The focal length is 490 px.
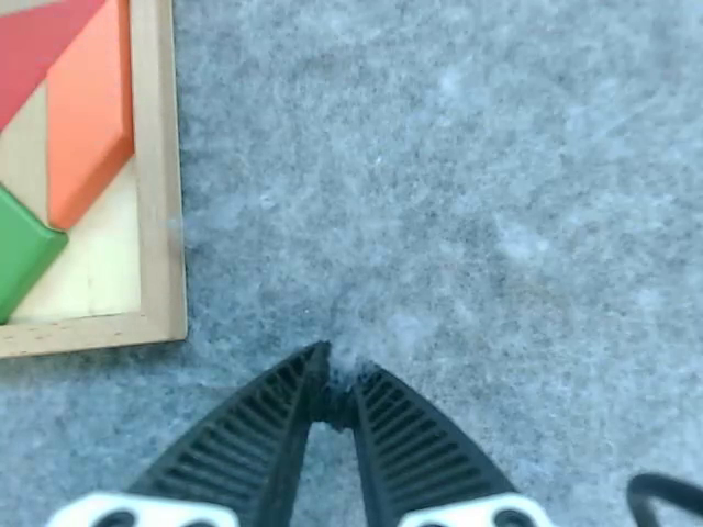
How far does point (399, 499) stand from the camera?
78mm

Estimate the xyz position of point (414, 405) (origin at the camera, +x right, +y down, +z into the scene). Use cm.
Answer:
(1.0, 3.0, 10.3)

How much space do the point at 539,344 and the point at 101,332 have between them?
121 millimetres

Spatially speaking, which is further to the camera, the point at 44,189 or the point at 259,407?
the point at 44,189

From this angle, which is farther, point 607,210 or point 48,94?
point 48,94

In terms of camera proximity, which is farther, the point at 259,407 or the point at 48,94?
the point at 48,94

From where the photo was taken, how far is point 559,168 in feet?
0.436

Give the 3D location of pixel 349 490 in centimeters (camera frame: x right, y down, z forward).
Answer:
(-0.4, 6.0, 13.3)

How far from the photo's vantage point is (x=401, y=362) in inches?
5.27

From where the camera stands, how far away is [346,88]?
5.73 inches

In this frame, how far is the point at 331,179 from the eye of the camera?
143mm

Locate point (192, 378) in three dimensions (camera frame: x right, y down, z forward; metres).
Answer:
(-0.050, 0.033, 0.143)

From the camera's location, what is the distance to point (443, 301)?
13.4cm

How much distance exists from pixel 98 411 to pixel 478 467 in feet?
0.384

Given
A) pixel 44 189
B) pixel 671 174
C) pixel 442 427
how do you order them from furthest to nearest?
pixel 44 189 → pixel 671 174 → pixel 442 427

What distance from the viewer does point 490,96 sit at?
0.138m

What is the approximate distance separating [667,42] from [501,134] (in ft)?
0.163

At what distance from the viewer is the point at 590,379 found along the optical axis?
126 millimetres

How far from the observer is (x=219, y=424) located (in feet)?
0.301

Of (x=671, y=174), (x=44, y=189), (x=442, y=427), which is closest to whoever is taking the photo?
(x=442, y=427)

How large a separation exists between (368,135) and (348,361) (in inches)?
2.54

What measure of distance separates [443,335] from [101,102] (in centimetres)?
12.1

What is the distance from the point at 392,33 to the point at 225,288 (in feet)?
0.292
